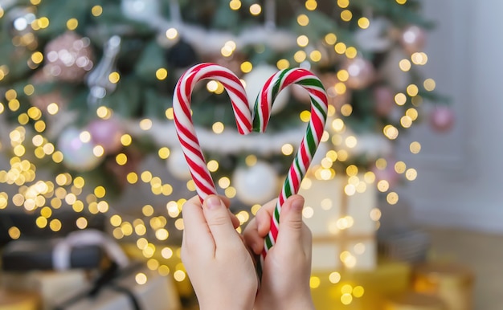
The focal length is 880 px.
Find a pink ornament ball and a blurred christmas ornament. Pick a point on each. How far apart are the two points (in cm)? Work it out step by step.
Pink ornament ball: pixel (68, 57), depth ≈ 171.0 cm
Blurred christmas ornament: pixel (104, 72), depth ≈ 175.9 cm
Difference across the image ≈ 6.6 cm
Depth difference = 175.9 − 171.0 = 4.9 cm
Straight-line distance = √(difference across the image² + depth difference²) = √(6.6² + 4.9²) = 8.2 cm
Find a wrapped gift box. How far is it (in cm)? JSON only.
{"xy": [341, 222], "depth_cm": 178.5}
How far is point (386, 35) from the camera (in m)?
1.904
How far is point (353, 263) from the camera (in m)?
1.799
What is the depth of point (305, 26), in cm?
176.3
